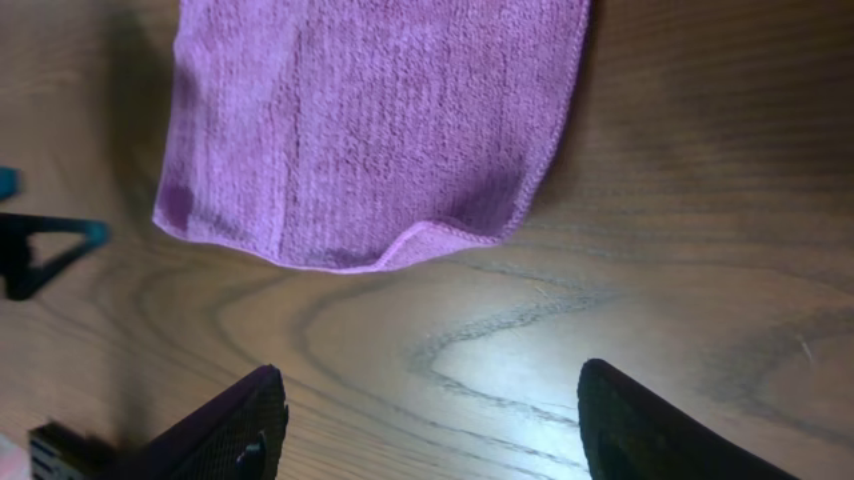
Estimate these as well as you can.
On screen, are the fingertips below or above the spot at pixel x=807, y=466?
Above
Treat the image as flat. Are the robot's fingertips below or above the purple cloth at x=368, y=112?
Below
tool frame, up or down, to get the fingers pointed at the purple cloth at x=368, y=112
Up
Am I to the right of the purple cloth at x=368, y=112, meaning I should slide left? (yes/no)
Yes
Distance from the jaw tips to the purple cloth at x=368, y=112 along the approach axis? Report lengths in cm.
17.7cm
